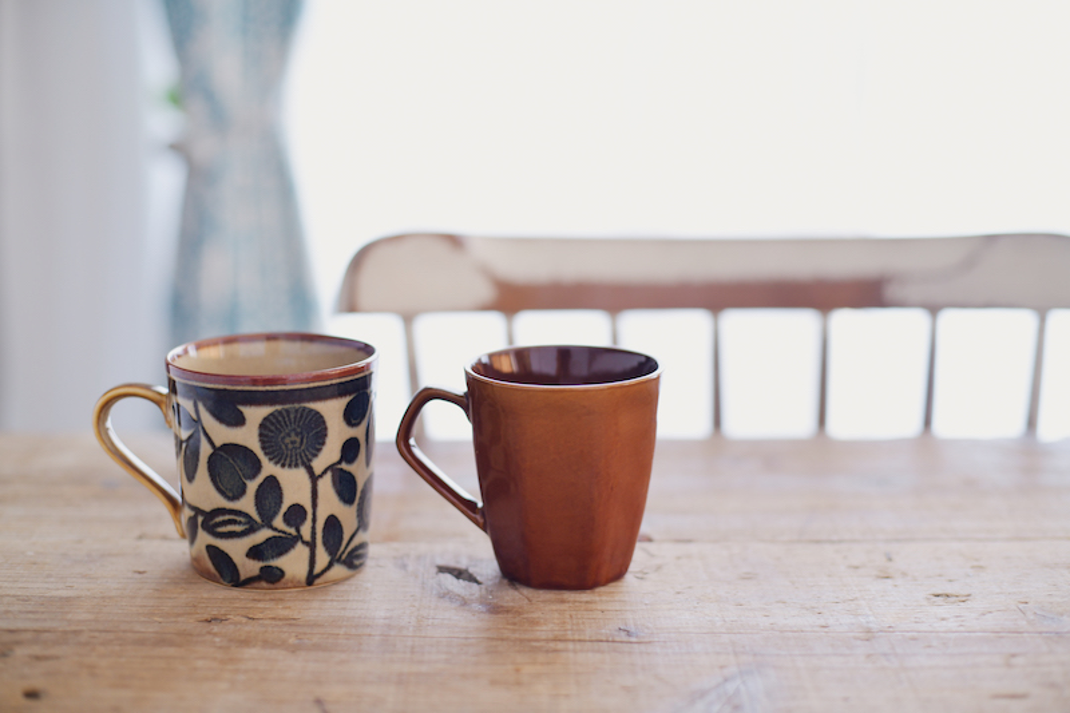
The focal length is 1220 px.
The mug handle at pixel [127, 454] is approximately 2.9 centimeters in width.
Edge to edge, the brown mug at pixel [553, 459] spans 9.3 centimeters.
The mug at pixel [265, 456] is roughly 9.2 centimeters across.
The longest side of the mug handle at pixel [127, 454] is approximately 6.9 centimeters.
The longest measurement of the mug rim at pixel [272, 377] is around 8.3 centimeters.
